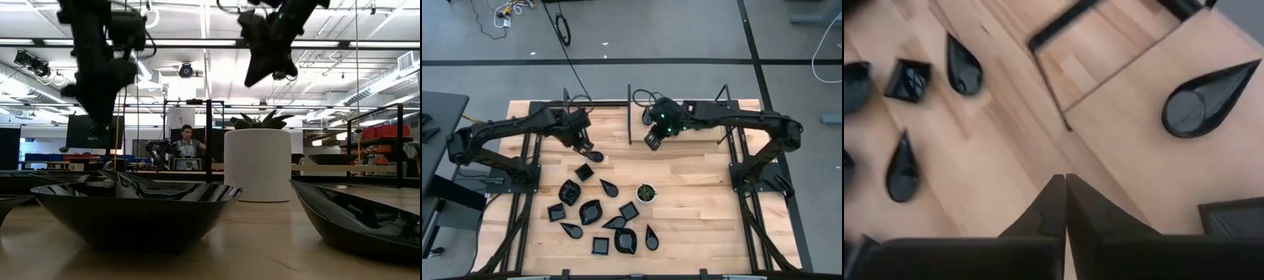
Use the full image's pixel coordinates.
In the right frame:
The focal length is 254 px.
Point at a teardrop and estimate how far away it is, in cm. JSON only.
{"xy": [1204, 99], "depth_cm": 23.5}
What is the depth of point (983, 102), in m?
0.345
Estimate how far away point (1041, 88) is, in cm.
33.5
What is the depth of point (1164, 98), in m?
0.258
